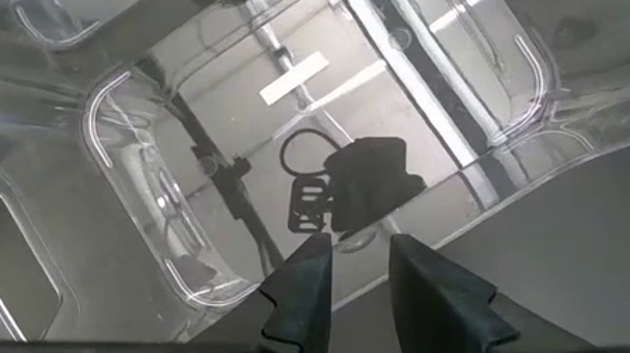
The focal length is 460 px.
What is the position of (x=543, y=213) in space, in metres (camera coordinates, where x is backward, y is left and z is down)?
(-0.231, -0.117, 0.019)

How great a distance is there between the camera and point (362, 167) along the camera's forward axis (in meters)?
0.244

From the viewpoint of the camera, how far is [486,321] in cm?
6.4

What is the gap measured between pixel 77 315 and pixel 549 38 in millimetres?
257

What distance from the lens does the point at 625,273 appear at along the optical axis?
22.6 centimetres

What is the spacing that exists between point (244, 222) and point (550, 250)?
6.37 inches

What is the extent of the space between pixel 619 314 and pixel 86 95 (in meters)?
0.313

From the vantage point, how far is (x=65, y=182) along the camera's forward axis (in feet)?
0.766

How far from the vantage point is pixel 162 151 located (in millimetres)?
259

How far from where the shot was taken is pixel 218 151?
25.5 centimetres

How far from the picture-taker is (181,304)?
0.263 m

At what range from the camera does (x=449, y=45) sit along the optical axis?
0.236 m

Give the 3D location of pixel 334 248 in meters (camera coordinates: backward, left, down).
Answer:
(-0.250, -0.011, 0.039)

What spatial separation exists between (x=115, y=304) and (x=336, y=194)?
0.123 metres

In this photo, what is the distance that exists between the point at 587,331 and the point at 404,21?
0.608 feet

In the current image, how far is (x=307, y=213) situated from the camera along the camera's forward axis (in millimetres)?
250

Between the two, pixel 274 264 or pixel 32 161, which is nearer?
pixel 32 161

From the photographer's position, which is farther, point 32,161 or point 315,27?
point 315,27

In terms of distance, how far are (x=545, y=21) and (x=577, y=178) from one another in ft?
0.264

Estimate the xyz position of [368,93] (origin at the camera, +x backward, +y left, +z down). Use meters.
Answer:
(-0.242, -0.028, -0.045)
